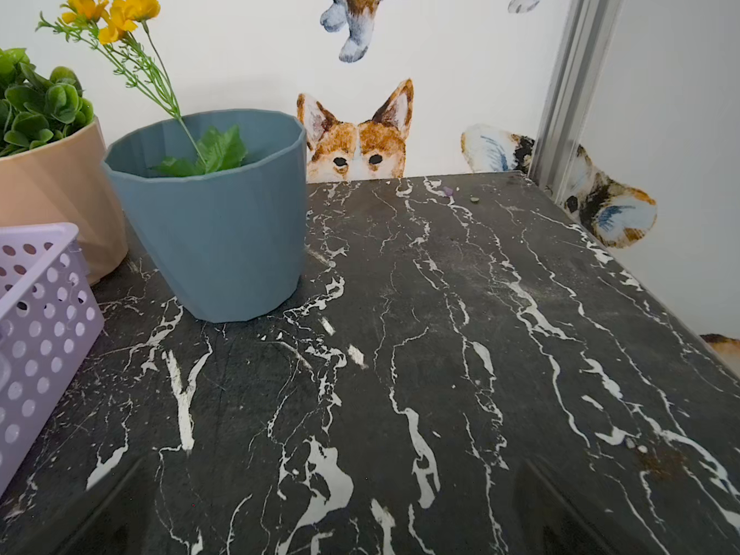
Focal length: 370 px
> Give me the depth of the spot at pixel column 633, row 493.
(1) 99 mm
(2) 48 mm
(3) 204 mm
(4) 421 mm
(3) 204 mm
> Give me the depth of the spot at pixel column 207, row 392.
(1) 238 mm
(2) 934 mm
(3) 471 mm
(1) 238 mm
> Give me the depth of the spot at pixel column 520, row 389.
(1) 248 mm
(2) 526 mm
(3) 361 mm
(1) 248 mm
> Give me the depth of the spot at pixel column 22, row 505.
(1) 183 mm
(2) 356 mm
(1) 183 mm
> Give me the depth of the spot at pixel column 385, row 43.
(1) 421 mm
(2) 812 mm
(1) 421 mm
